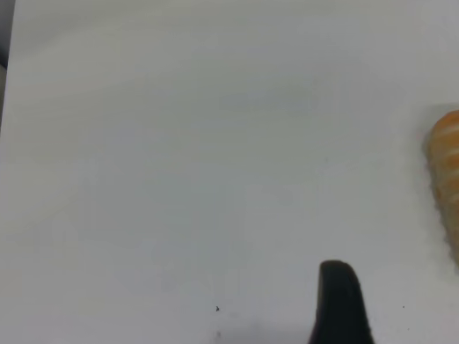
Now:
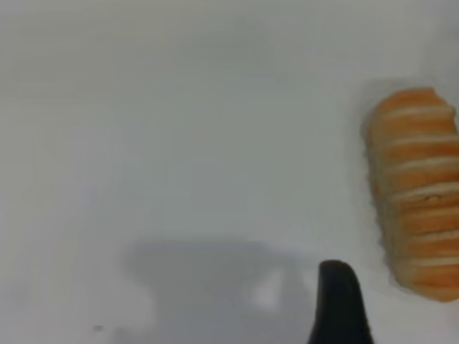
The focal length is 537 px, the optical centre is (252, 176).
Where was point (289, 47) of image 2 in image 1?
[357, 86]
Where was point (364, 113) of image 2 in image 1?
[424, 134]
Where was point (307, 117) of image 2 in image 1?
[374, 140]
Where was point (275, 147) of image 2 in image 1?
[349, 165]
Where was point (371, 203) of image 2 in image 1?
[434, 207]
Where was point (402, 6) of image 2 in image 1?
[451, 46]
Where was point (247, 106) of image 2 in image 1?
[324, 134]
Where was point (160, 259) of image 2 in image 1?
[260, 256]
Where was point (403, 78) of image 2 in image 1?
[456, 104]
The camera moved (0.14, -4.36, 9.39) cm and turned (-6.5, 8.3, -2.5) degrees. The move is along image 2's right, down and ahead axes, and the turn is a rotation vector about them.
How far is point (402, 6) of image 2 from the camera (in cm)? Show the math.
Same point in image 1: (451, 46)
Lens distortion: small
Without the rotation = (451, 46) rotated by (6.5, -8.3, 2.5) degrees = (378, -6)
Disparity in x = 378 - 402 = -24 px
Pixels from centre = 378 - 252 = 126 px
Depth = (focal length * move right - pixels from centre * move ahead) / disparity = (537 * 0.14 - 126 * 9.39) / (-24) = (75.18 - 1183.14) / (-24) = -1107.96 / (-24) = 46.2 cm
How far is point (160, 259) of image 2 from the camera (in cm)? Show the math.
Same point in image 1: (260, 256)
Lens distortion: small
Without the rotation = (260, 256) rotated by (6.5, -8.3, 2.5) degrees = (180, 193)
Disparity in y = 193 - 259 = -66 px
Pixels from centre = 193 - 176 = 17 px
Depth = (focal length * move down - pixels from centre * move ahead) / disparity = (537 * (-4.36) - 17 * 9.39) / (-66) = (-2341.32 - 159.63) / (-66) = -2500.95 / (-66) = 37.9 cm
